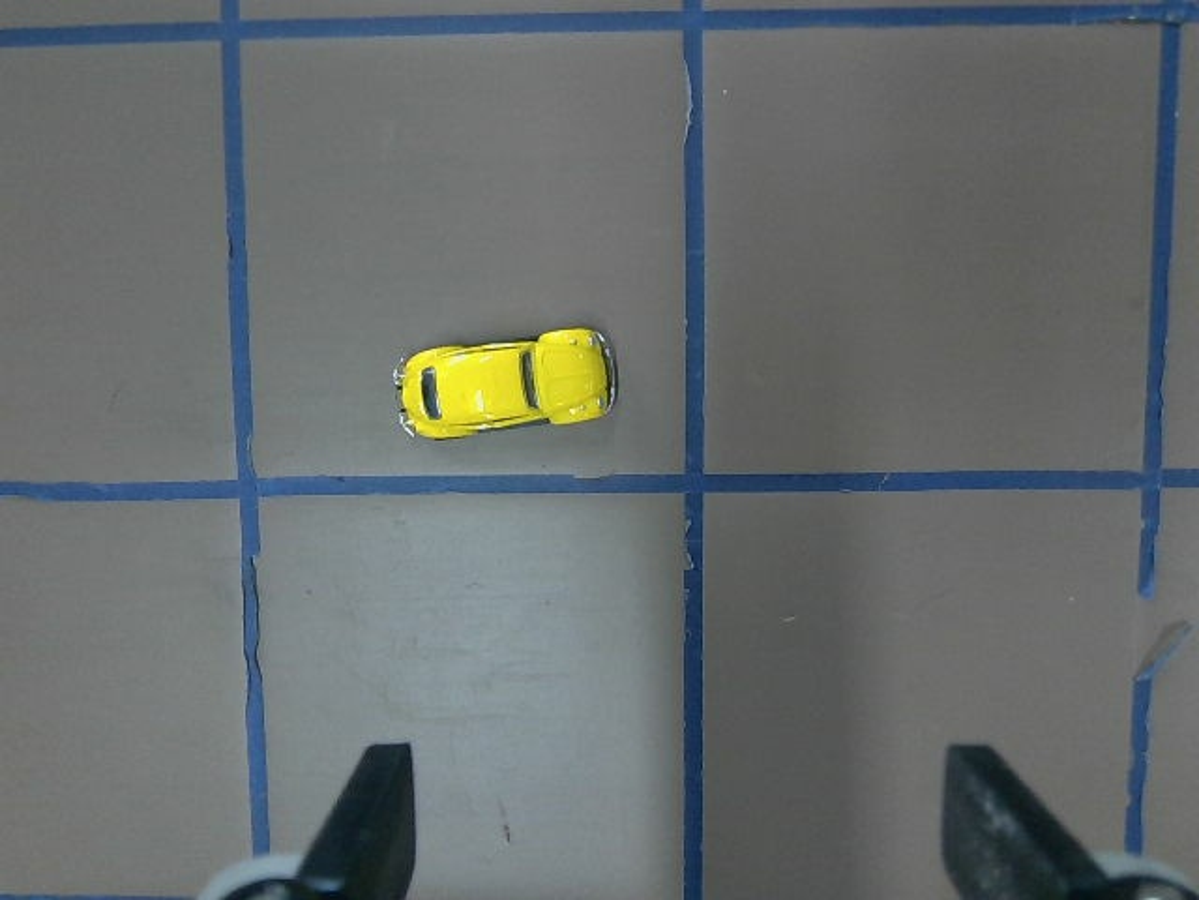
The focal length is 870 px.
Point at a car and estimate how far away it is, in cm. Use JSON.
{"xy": [551, 379], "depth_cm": 43.1}
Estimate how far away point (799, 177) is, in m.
0.449
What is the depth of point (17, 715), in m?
0.482
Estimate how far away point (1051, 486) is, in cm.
45.9
